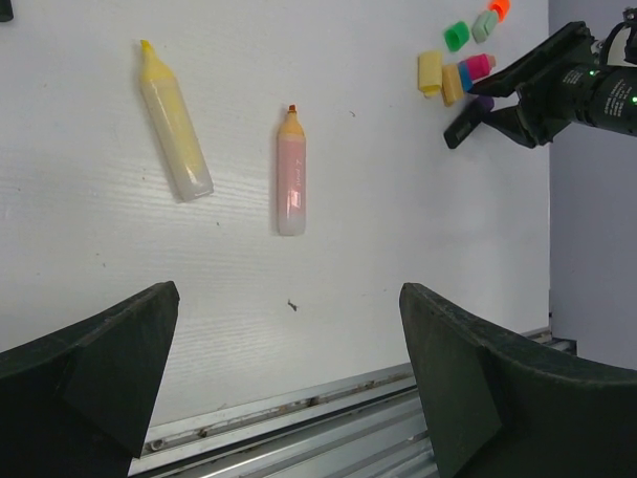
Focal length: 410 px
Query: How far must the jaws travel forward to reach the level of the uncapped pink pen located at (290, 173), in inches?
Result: The uncapped pink pen located at (290, 173) is 6.5 in ahead.
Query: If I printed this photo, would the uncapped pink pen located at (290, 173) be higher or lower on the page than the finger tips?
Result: In the photo, the uncapped pink pen located at (290, 173) appears higher than the finger tips.
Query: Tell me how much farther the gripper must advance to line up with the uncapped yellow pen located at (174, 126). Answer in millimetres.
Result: Estimated 141 mm.
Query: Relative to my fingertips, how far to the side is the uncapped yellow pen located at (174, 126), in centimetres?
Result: Something like 7.6 cm left.
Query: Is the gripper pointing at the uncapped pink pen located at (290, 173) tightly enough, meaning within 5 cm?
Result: nope
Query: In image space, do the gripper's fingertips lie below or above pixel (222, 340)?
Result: In the photo, the gripper's fingertips are above pixel (222, 340).
